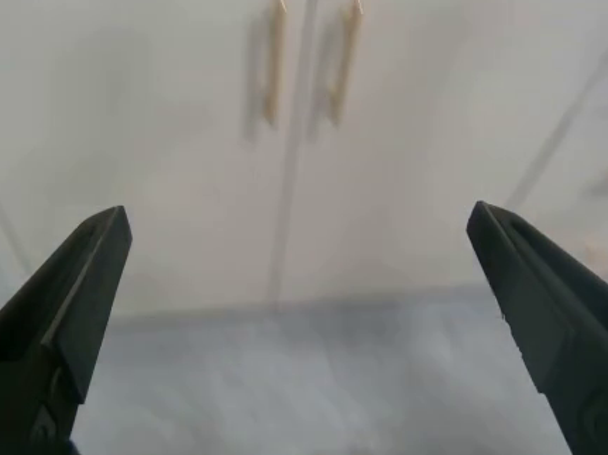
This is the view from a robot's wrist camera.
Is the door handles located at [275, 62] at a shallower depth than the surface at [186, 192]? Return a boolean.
True
